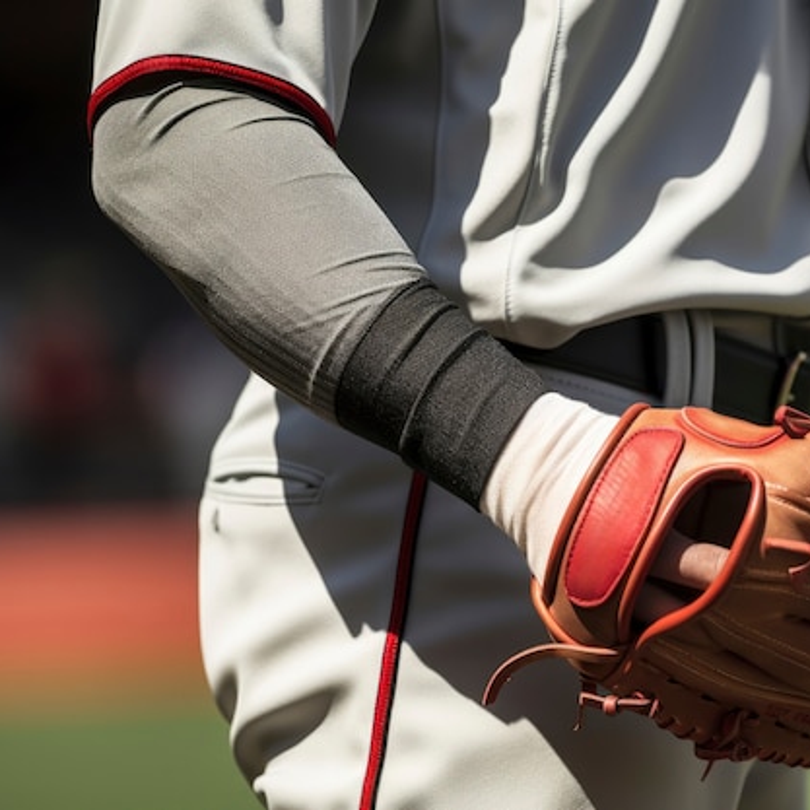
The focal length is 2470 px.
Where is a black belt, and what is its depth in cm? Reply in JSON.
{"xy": [733, 368], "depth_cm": 153.0}
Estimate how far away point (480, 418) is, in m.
1.33
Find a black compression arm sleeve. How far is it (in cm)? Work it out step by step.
Position in the image: (307, 278)
Endpoints: (117, 103), (498, 453)
Apparent span = √((498 − 117)² + (453 − 103)²) = 517 px
True span ≈ 28.2 cm
Depth = focal length × true span / apparent span = 2470 × 28.2 / 517 = 134.7 cm
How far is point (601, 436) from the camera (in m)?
1.33
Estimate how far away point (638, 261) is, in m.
1.46
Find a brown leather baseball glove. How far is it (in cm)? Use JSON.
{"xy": [785, 581], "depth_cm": 131.0}
